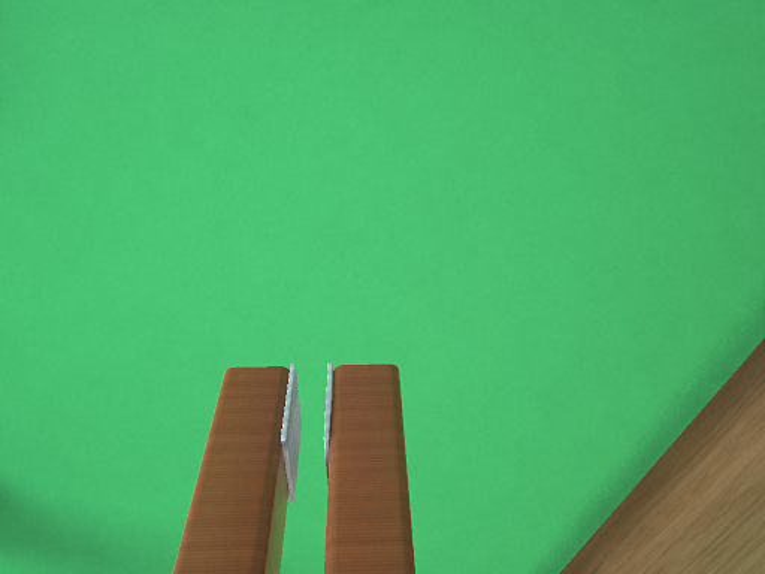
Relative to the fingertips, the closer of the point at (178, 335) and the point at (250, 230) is the point at (250, 230).
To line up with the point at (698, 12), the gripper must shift right.
